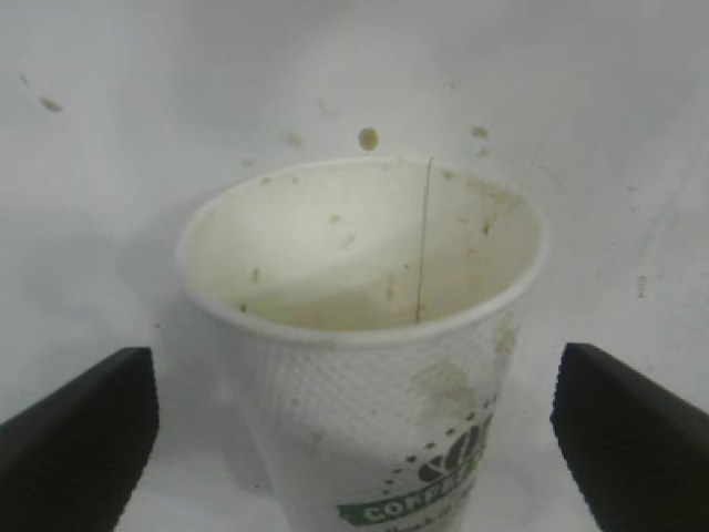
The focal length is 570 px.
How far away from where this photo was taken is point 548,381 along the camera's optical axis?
8.29 inches

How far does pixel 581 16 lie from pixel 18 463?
16.4 cm

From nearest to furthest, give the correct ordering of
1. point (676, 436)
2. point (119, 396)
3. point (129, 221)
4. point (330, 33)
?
point (676, 436) → point (119, 396) → point (330, 33) → point (129, 221)

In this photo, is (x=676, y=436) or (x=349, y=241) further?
(x=349, y=241)

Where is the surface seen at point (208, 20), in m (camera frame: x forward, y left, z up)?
(0.167, 0.044, 0.067)

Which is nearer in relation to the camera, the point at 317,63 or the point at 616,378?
the point at 616,378

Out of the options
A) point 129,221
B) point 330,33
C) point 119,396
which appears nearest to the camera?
point 119,396

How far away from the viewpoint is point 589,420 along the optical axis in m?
0.109

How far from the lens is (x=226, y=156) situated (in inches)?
7.26

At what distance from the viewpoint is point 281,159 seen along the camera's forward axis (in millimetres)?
182

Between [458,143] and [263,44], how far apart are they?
6.5cm

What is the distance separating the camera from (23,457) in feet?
0.257

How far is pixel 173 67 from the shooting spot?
175mm

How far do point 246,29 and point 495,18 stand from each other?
0.071 metres

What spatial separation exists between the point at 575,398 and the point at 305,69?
11.6 centimetres

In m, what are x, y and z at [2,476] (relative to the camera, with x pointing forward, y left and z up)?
(0.073, 0.045, -0.028)

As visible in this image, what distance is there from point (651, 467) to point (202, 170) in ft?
0.493

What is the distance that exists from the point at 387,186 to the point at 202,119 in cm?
6.2

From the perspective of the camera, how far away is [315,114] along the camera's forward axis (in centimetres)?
17.5

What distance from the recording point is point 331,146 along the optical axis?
17.8 centimetres

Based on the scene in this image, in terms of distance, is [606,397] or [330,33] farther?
[330,33]

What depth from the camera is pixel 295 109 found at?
17.5 centimetres

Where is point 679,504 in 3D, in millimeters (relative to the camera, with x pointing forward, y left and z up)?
(83, -46, -36)
